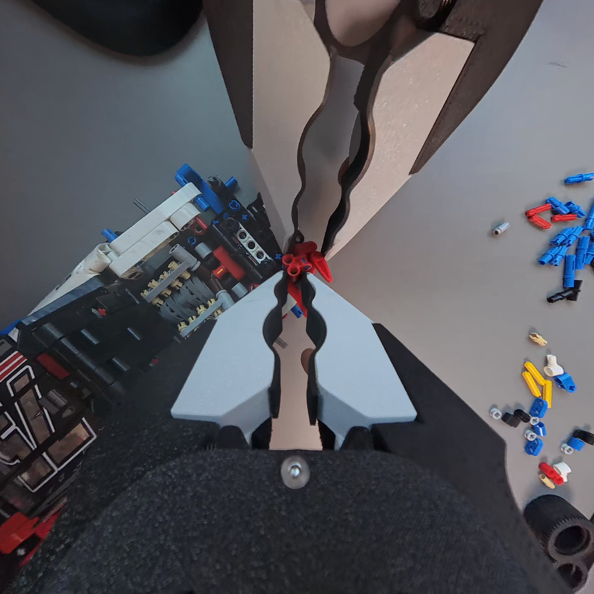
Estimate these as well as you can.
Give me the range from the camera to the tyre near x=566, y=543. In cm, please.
21.0 centimeters
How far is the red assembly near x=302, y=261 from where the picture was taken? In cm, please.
14.6 centimeters
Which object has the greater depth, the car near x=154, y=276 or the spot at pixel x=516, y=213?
the spot at pixel x=516, y=213
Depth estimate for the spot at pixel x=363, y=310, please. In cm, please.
18.7 centimeters
